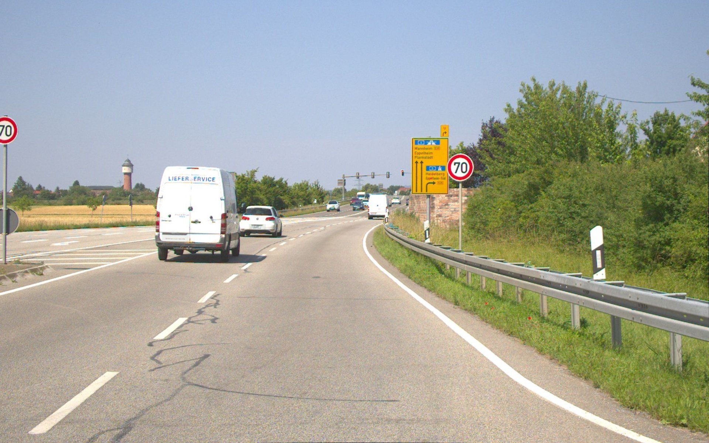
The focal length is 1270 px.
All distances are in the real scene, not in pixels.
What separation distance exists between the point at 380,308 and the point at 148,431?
36.9 feet

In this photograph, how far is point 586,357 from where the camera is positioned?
492 inches

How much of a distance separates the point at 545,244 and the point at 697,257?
9499 millimetres

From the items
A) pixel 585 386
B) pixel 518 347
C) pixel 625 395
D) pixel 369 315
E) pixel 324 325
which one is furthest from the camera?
pixel 369 315

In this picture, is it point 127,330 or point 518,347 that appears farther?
point 127,330

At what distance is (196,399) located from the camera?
9994mm

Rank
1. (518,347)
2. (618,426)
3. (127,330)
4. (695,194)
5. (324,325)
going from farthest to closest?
(695,194) > (324,325) > (127,330) > (518,347) > (618,426)

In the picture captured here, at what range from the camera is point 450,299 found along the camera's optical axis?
22.4m

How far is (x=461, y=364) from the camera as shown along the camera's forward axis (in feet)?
40.8

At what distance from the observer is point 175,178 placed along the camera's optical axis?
1335 inches

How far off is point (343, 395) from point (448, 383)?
1157 millimetres

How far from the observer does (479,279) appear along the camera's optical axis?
2573 cm

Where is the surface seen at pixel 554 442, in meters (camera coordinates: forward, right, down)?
(8.32, 1.33, 1.47)

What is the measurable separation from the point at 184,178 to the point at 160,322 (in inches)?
696

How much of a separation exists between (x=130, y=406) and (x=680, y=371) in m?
4.91

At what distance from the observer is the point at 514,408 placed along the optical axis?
9.82 m

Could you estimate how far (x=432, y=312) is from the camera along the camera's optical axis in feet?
62.1

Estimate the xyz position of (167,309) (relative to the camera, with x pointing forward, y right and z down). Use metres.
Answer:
(18.72, -2.73, 1.37)

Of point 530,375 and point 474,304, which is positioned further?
point 474,304

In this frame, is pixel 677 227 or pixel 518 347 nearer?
pixel 518 347

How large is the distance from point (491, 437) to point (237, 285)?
1691 centimetres

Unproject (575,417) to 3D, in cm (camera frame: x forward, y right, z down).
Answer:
(931, 164, 147)

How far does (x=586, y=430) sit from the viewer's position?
8868 mm
